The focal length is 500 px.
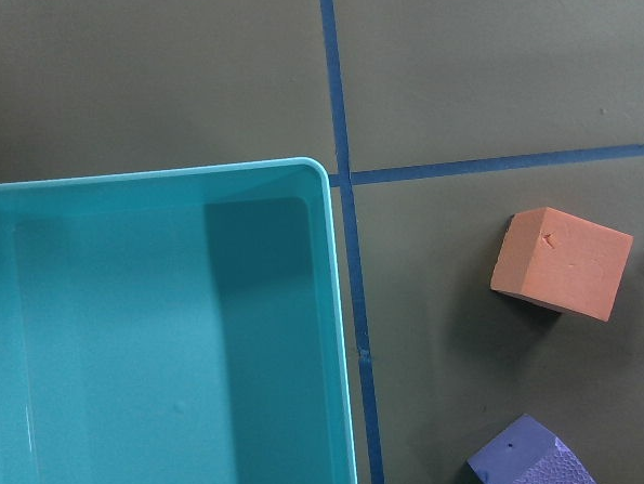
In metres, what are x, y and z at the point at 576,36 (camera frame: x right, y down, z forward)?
(0.200, -0.162, 0.397)

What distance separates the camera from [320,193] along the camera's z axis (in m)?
0.29

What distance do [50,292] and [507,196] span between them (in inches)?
14.02

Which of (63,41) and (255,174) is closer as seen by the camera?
(255,174)

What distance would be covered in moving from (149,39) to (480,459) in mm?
407

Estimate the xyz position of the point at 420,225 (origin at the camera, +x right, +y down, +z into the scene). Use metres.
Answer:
(0.076, -0.013, 0.390)

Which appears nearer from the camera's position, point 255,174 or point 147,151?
point 255,174

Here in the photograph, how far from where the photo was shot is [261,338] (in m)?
0.38

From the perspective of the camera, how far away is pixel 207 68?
38.6 cm

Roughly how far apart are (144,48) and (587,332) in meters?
0.41

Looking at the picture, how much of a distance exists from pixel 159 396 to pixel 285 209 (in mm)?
171

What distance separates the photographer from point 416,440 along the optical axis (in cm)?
38.8

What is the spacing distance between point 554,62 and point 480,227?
0.469 feet

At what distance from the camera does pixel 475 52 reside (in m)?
0.39

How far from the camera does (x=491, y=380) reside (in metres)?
0.39

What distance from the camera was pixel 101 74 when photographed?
38.3cm

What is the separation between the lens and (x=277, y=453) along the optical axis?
382 mm

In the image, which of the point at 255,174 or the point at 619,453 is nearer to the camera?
the point at 255,174

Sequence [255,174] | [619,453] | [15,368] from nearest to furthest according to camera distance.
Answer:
[255,174], [15,368], [619,453]

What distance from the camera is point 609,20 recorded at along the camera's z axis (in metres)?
0.40

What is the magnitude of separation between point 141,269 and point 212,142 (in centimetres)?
11.0

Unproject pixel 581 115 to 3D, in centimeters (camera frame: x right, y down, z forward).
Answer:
(20.4, -10.0, 39.6)

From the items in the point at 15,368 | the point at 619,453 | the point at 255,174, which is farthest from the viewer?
the point at 619,453
